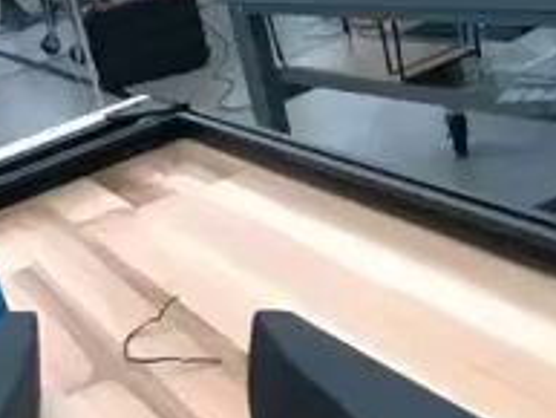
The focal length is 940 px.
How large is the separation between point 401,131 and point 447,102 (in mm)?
1116

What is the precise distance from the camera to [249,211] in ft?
2.10

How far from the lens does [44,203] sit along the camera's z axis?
746mm

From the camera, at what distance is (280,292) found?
0.53 meters

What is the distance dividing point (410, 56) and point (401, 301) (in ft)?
5.13

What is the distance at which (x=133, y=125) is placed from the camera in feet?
2.71

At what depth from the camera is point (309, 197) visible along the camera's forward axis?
2.088ft

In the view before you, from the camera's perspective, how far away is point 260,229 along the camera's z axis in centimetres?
60.9

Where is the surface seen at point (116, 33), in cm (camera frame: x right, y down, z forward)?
(-74.4, -81.0, 423.8)

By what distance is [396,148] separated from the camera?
286.8cm

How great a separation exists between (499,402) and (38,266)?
1.110ft

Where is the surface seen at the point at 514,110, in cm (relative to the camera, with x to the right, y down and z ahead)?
(37.9, -16.5, 169.3)

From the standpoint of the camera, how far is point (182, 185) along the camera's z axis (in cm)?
71.1

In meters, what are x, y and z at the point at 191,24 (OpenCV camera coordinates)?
(-0.409, -0.851, 4.321)

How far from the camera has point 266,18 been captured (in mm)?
2239
